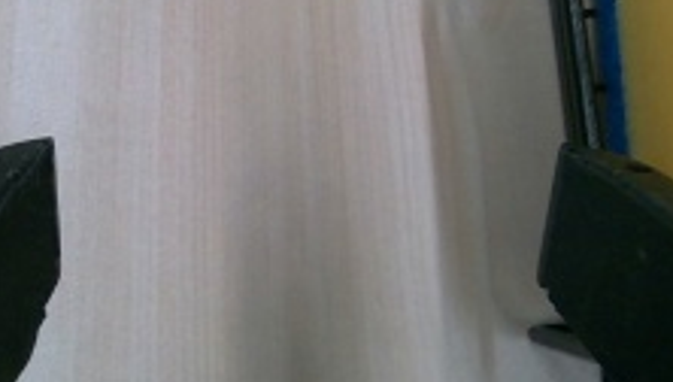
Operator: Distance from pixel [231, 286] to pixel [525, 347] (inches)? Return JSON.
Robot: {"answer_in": 2.9}
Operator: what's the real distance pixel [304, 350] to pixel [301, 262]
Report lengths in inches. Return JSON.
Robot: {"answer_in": 0.8}
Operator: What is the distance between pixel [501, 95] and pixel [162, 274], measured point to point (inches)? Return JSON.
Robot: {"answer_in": 4.0}
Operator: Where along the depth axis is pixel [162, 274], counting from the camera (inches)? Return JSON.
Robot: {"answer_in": 6.5}
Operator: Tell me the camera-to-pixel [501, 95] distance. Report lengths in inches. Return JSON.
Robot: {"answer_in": 7.2}
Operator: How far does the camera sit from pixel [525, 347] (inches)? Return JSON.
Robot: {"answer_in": 6.9}
